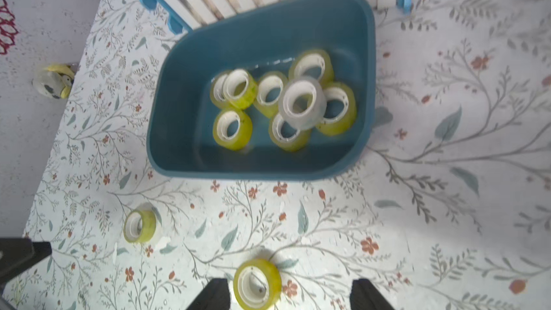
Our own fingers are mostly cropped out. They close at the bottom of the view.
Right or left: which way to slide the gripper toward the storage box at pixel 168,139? Left
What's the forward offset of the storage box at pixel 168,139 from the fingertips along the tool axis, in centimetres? Around 19.5 centimetres
